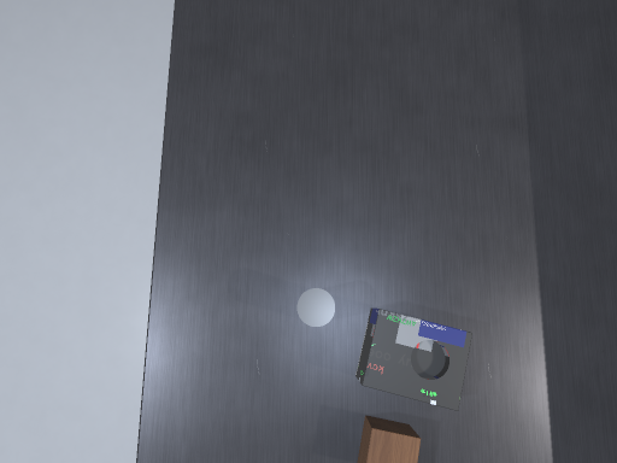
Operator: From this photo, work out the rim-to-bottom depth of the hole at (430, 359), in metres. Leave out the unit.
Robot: 0.011
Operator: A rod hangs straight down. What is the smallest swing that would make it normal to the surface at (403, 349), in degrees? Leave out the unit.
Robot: 0
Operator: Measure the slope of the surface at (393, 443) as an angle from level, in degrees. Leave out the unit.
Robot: 0
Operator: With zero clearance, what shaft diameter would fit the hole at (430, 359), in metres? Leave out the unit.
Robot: 0.031
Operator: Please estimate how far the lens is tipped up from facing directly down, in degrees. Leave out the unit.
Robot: 10
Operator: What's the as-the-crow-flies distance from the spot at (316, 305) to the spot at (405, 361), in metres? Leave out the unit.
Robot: 0.086
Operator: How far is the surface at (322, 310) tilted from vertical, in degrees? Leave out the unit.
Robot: 90
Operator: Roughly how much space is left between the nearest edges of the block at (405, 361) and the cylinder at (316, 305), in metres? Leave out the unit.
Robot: 0.036
